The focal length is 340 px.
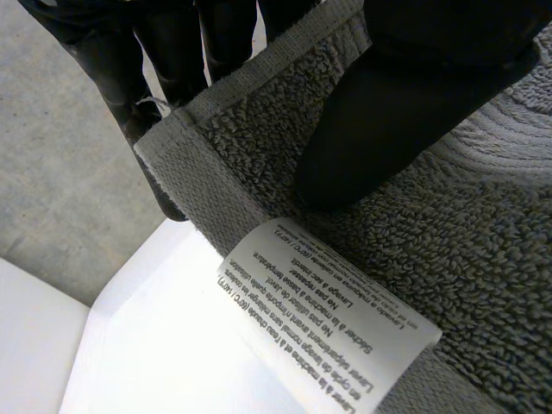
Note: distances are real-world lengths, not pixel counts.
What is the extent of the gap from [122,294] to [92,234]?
122 mm

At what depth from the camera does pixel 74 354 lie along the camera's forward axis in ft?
1.415

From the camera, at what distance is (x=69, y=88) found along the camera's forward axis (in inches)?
18.11

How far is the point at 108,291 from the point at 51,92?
292mm

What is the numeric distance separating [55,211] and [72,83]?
18.5 centimetres

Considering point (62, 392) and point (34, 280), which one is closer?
point (62, 392)

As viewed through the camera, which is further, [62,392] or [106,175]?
[106,175]

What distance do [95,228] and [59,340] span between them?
16.3 centimetres

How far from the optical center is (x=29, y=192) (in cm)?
47.6

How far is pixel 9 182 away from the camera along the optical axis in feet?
1.524

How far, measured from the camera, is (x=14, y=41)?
16.85 inches

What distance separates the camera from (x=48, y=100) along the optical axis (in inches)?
17.95

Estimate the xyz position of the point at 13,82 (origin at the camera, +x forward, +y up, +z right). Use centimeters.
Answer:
(43.8, 16.7, -34.4)

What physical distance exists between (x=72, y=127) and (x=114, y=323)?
0.913 ft

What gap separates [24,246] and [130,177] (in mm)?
180

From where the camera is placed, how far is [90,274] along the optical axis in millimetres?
532

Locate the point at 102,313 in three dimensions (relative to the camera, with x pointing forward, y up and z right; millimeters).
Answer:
(465, -144, -242)

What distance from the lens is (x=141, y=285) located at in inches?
16.88

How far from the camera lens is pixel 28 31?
0.430 meters

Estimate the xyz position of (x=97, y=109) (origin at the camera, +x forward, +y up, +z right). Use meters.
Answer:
(0.478, 0.142, -0.256)
